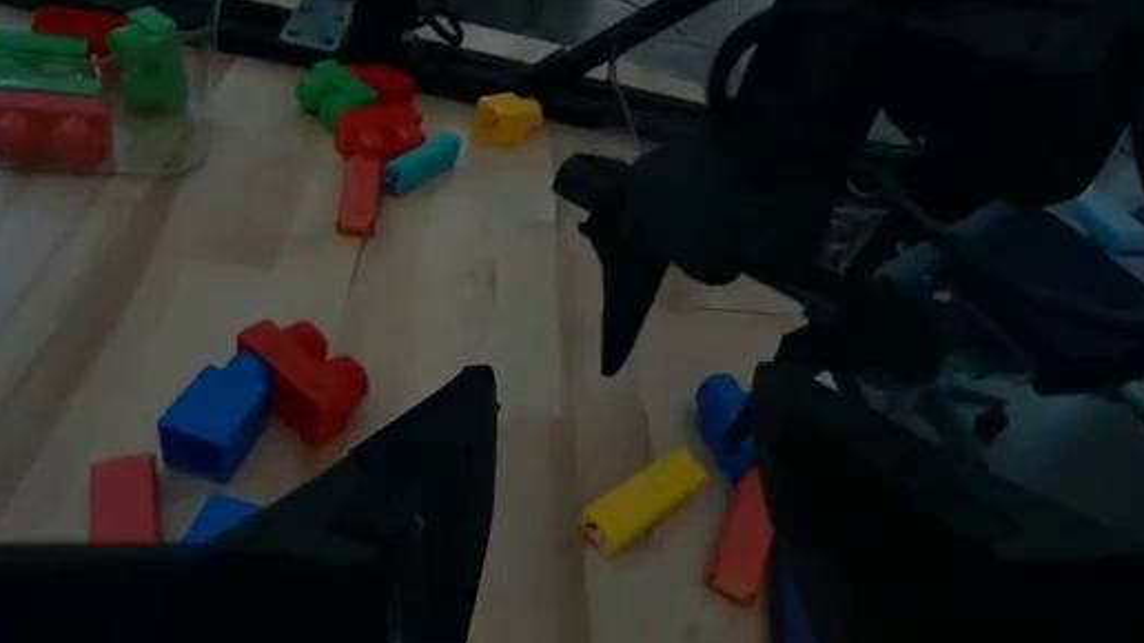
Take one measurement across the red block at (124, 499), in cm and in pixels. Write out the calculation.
Real size: about 2.6 cm
Opposite edges: (92, 499), (158, 499)
Apparent size = 158 - 92 = 66 px
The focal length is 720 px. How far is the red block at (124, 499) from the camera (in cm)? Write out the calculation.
Depth = focal length * real size / apparent size = 720 * 2.6 / 66 = 28.4 cm
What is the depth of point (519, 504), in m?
0.364
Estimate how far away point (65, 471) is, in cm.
31.3
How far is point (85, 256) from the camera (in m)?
0.408
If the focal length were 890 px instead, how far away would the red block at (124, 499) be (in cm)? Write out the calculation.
Depth = focal length * real size / apparent size = 890 * 2.6 / 66 = 35.1 cm
